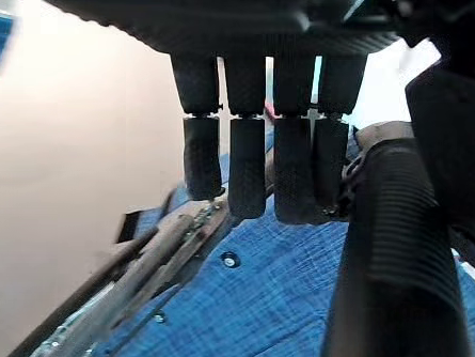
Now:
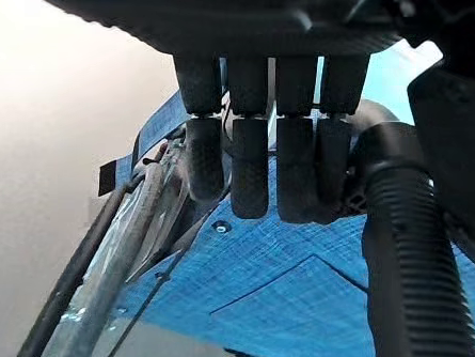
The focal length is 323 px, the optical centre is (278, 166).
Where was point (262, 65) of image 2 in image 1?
on the gripper
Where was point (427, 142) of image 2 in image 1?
on the gripper
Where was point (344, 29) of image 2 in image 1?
on the gripper
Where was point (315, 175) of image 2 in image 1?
moved
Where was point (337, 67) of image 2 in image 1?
on the gripper
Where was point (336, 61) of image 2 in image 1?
on the gripper
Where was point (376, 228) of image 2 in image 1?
on the gripper
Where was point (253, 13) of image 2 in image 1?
on the gripper
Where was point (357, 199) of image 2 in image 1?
on the gripper
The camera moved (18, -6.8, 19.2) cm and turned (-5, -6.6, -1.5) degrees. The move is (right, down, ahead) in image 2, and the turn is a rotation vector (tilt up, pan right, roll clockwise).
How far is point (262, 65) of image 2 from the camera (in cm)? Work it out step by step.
Same point in image 1: it moves with the camera, so can't triangulate
Estimated depth: about 10.4 cm
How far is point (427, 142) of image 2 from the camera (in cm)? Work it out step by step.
Same point in image 1: it moves with the camera, so can't triangulate
Estimated depth: about 6.8 cm
